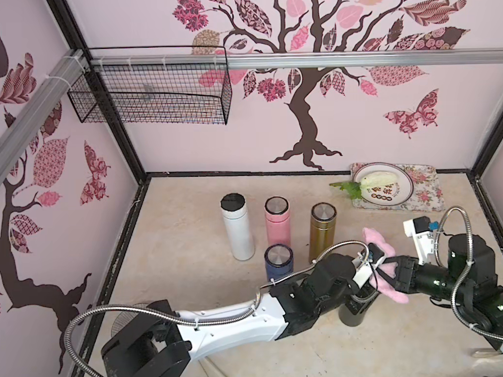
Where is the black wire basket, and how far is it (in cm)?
(181, 85), 96.0 cm
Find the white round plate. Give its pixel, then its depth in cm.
(405, 181), 118.5 cm
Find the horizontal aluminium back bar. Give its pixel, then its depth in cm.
(100, 60), 91.7 cm
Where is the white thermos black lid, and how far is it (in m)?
(233, 207), 0.848 m
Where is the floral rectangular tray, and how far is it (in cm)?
(426, 195), 117.5 cm
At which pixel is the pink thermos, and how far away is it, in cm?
(277, 207), 86.2 cm
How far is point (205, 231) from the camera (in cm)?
108.6
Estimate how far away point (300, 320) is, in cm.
58.6
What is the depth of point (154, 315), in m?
0.438
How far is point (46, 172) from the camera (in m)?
0.805
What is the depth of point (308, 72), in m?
1.005
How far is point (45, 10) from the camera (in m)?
0.804
